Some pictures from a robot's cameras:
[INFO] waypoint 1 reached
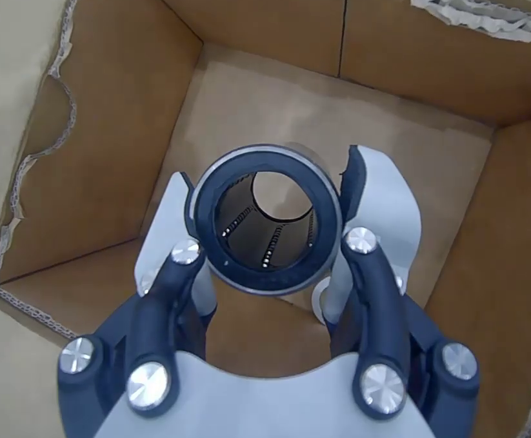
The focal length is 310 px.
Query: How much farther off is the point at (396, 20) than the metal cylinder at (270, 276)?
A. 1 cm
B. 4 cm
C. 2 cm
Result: B.
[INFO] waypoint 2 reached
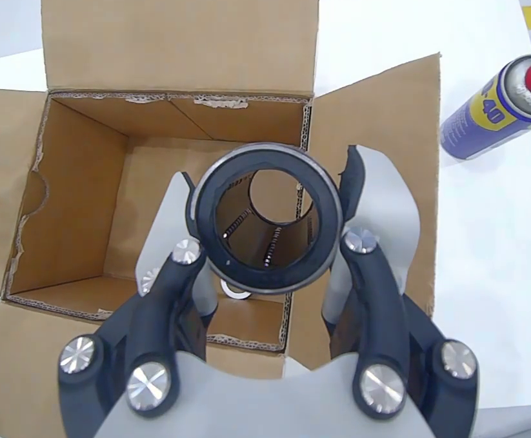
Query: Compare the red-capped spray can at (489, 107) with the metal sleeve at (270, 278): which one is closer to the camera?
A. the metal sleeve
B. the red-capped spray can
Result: A.
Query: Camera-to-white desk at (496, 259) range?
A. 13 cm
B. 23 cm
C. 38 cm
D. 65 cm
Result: C.
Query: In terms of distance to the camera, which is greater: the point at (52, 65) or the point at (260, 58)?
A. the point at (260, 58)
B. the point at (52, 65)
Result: B.
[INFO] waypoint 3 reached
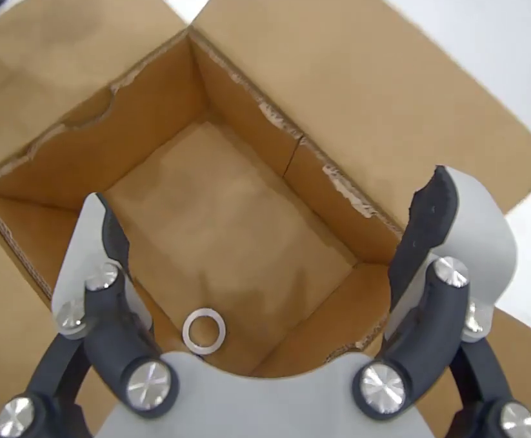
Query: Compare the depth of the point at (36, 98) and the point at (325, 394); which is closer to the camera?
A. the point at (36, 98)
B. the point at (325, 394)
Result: B.
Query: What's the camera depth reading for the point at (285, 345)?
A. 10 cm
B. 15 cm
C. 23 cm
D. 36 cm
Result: D.
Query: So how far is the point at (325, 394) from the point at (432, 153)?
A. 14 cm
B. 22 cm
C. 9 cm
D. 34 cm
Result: B.
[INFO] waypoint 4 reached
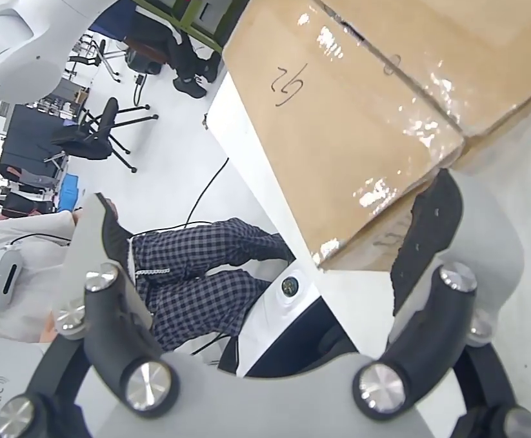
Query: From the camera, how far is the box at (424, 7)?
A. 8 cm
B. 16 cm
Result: B.
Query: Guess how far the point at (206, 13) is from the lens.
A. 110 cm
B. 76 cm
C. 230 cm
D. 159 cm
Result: D.
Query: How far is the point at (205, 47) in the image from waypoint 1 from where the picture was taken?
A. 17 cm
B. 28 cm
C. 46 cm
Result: B.
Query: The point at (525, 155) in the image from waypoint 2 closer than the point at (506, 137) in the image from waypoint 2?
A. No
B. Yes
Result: A.
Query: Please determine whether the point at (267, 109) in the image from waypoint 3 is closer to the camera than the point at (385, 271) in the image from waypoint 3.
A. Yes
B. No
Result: A.
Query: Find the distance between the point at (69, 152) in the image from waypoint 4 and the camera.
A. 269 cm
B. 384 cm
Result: A.
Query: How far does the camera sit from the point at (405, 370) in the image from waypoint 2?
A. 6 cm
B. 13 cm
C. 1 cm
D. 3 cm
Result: A.
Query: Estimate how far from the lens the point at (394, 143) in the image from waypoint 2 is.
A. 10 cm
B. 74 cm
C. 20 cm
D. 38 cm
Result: C.
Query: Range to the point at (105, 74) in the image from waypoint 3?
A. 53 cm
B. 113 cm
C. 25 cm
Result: C.
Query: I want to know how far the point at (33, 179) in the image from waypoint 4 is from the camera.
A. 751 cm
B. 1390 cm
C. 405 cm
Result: C.
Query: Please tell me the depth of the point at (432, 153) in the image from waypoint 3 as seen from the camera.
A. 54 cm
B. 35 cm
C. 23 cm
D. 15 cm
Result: C.
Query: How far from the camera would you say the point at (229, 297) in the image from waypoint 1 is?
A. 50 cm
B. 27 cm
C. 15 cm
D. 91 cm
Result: B.
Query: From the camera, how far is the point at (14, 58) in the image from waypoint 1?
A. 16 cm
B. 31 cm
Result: A.
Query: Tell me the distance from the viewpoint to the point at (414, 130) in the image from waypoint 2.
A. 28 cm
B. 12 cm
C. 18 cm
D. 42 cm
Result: C.
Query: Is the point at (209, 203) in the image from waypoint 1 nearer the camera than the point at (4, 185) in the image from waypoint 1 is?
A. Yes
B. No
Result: A.
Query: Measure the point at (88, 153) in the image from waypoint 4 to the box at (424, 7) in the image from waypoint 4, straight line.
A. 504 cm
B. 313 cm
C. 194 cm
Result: B.
